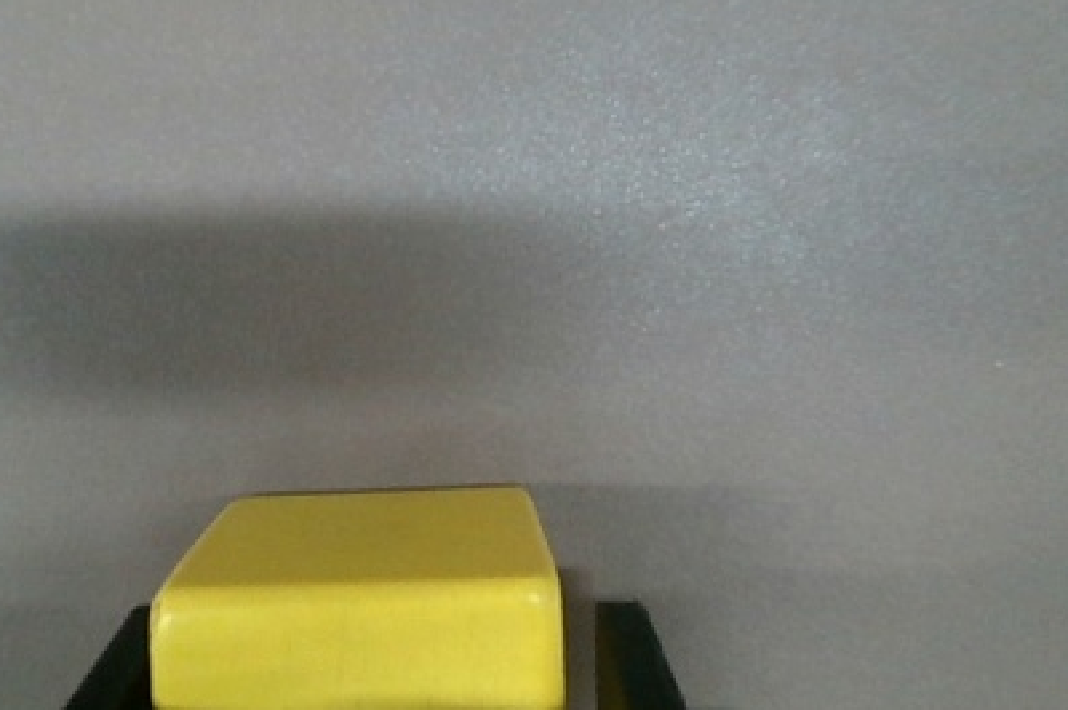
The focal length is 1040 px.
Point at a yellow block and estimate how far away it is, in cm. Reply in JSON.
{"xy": [353, 647], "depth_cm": 12.3}
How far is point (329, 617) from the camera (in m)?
0.122
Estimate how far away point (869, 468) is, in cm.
16.8
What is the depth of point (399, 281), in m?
0.167
